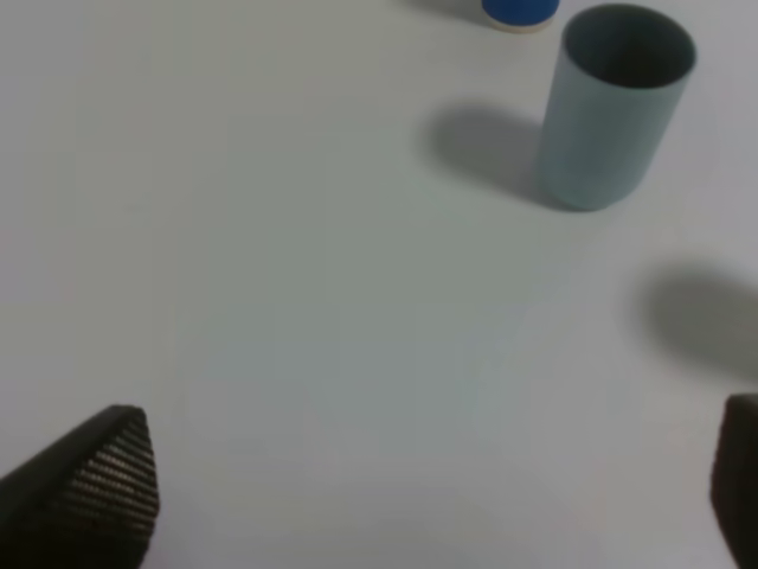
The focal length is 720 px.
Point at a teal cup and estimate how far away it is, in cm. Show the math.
Pixel: (616, 107)
Opposite edges: (552, 81), (663, 132)
Size in the image = sqrt((663 - 552)^2 + (132 - 81)^2) = 122 px
Physical size: about 6.6 cm
Distance from the camera = focal length * physical size / size in the image = 720 * 6.6 / 122 = 39.0 cm
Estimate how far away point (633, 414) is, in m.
0.370
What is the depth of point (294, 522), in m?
0.341
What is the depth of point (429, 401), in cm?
37.4
